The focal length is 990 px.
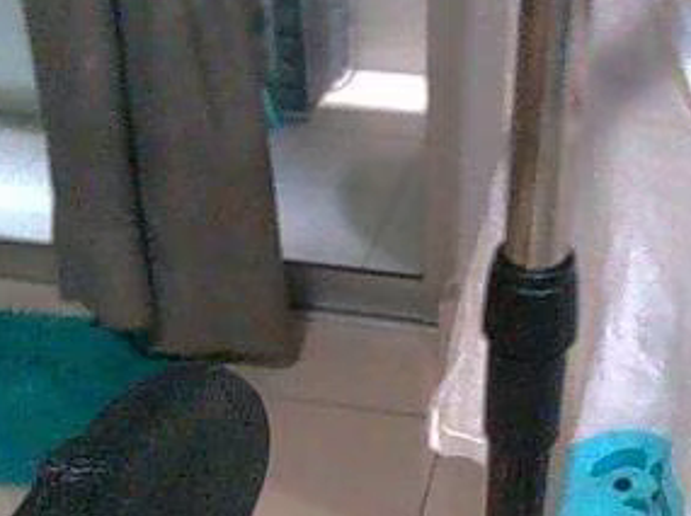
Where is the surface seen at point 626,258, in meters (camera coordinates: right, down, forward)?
(0.114, 0.000, 0.392)

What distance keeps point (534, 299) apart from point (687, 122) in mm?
95

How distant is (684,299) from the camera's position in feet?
1.21

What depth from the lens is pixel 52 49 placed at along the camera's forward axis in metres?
1.14

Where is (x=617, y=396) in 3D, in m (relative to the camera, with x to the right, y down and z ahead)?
(0.118, 0.060, 0.415)

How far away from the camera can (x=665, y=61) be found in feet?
1.15

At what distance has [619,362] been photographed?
1.342 feet

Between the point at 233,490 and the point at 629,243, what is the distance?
1.053ft

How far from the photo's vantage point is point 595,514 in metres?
0.45

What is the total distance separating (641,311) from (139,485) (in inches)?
13.61

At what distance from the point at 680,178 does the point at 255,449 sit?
0.29 meters

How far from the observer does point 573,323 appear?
318 mm

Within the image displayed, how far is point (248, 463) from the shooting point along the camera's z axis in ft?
0.32

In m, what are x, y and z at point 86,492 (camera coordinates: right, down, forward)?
(-0.019, 0.018, 0.074)

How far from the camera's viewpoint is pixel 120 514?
7.2 centimetres

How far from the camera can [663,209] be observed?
1.205 feet
